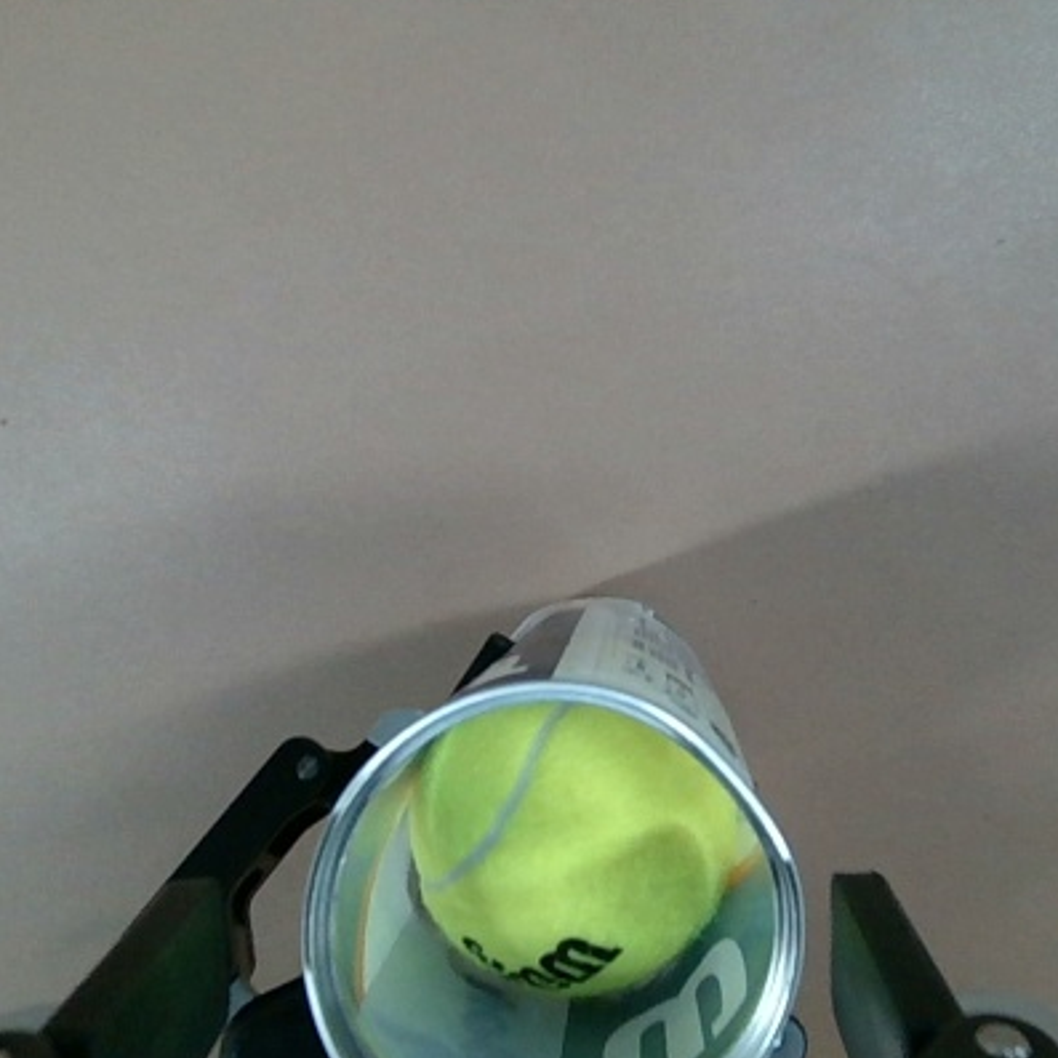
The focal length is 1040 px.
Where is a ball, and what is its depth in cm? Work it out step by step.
Position in the image: (576, 846)
Endpoints: (486, 970), (636, 724)
Apparent size = sqrt((636 - 486)^2 + (970 - 724)^2) = 288 px
Physical size ≈ 5.5 cm
Distance = focal length * physical size / apparent size = 1040 * 5.5 / 288 = 19.9 cm
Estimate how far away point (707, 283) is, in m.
0.340
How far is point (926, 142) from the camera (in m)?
0.330
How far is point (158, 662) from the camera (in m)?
0.368
